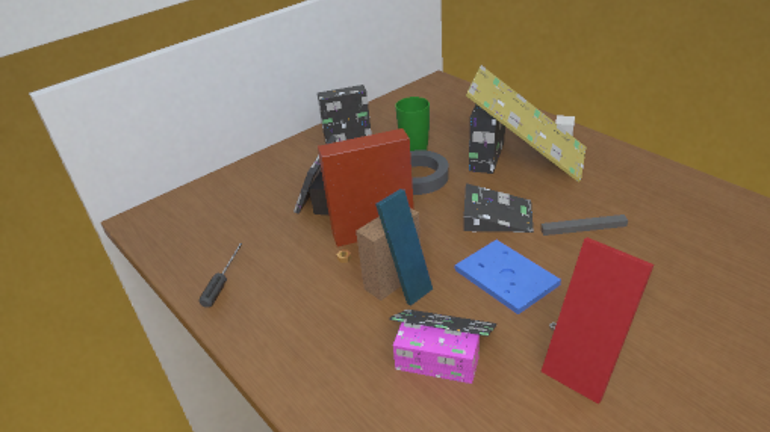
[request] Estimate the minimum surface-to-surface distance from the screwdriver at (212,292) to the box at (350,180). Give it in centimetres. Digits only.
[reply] 14.7
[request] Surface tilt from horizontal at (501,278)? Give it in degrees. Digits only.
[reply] 7
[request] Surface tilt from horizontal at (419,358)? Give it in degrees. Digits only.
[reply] 89
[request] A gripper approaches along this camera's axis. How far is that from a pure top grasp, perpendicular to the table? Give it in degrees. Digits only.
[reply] 54
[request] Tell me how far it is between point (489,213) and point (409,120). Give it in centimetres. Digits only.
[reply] 25.9
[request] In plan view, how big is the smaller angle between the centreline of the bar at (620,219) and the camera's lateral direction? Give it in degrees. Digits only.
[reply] 4
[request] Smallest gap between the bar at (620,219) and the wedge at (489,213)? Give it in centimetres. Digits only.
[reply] 1.1
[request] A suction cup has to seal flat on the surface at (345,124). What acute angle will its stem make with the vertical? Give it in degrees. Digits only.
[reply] 90
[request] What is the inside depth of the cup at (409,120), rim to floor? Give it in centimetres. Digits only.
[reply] 9.0
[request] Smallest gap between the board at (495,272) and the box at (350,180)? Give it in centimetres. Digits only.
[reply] 12.1
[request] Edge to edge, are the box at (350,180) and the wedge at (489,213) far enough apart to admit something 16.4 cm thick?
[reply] Nope
